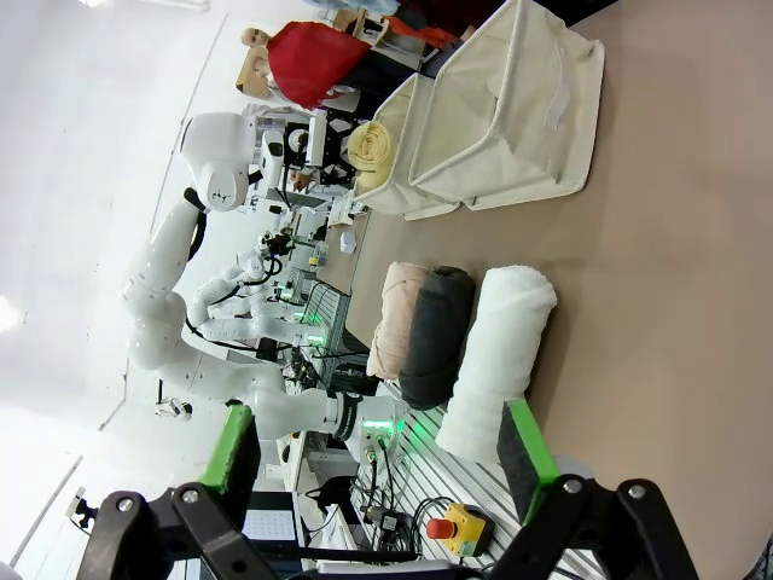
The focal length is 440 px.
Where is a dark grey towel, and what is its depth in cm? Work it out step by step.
Pixel: (447, 295)
Edges: (420, 408), (453, 268)
Span in the image = √((453 − 420)² + (408 − 268)²) = 144 px
Real span ≈ 20.6 cm
Depth = focal length × real span / span in the image = 440 × 20.6 / 144 = 62.9 cm
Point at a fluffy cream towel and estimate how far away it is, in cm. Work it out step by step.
Pixel: (404, 283)
Edges: (380, 378), (410, 263)
Span in the image = √((410 − 380)² + (378 − 263)²) = 119 px
Real span ≈ 21.0 cm
Depth = focal length × real span / span in the image = 440 × 21.0 / 119 = 77.6 cm
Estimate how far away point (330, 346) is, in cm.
215.0
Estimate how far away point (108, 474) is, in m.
3.21
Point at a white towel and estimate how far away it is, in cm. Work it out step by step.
Pixel: (519, 299)
Edges: (464, 457), (528, 267)
Span in the image = √((528 − 464)² + (457 − 267)²) = 200 px
Real span ≈ 21.0 cm
Depth = focal length × real span / span in the image = 440 × 21.0 / 200 = 46.2 cm
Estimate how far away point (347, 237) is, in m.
2.19
